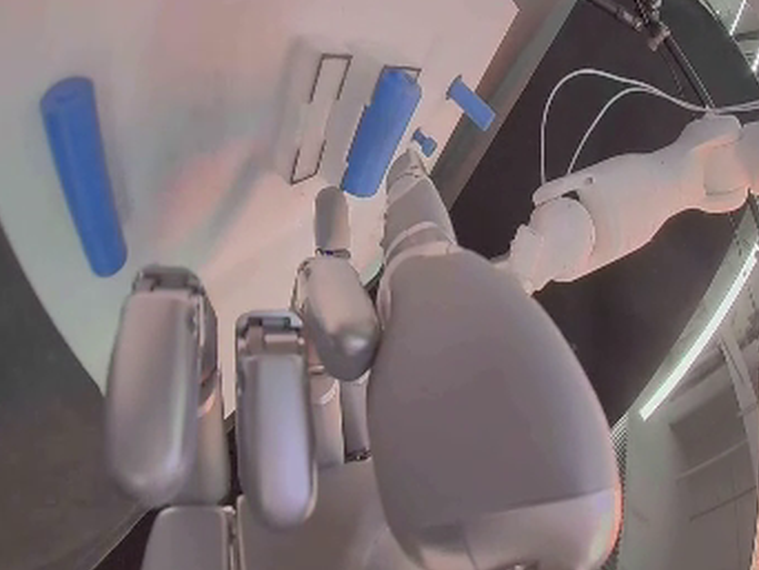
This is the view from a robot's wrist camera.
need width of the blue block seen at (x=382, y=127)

0.9in.

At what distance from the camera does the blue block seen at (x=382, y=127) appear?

5.8in.

